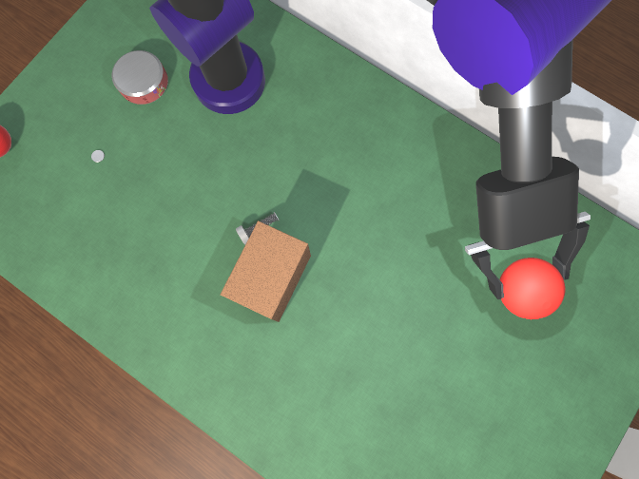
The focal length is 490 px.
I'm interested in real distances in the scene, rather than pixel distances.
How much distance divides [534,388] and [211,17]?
697mm

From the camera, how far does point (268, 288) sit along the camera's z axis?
26.31 inches

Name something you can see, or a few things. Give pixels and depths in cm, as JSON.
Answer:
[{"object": "box", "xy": [267, 271], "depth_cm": 67.3}, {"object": "bolt", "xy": [245, 233], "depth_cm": 75.9}, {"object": "can", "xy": [140, 77], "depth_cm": 81.1}]

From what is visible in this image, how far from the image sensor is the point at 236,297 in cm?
66.7

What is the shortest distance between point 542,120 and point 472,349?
43.7 centimetres

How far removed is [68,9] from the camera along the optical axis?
1916 mm

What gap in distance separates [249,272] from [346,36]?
0.462 m

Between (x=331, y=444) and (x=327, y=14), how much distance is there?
0.696m

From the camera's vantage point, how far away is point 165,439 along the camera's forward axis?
1577mm

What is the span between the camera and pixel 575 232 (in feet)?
1.558

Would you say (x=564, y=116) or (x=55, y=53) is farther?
(x=55, y=53)

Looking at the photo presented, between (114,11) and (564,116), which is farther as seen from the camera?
(114,11)

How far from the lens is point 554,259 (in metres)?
0.507

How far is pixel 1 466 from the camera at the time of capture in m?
1.573

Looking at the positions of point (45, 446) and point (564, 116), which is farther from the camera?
point (45, 446)

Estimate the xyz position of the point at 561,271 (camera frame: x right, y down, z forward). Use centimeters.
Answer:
(25.1, 3.3, 49.9)

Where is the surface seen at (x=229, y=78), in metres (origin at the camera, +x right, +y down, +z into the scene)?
(-0.142, -0.254, 0.770)

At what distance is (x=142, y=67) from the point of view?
815 millimetres
